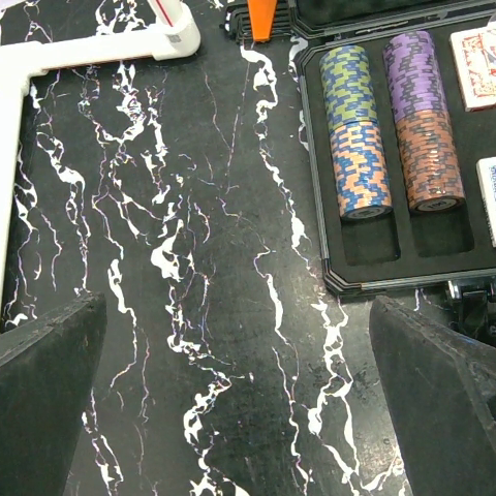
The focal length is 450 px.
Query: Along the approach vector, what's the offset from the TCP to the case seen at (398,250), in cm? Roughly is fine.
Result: 13 centimeters
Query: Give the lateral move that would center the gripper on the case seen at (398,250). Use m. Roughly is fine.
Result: 0.12 meters right
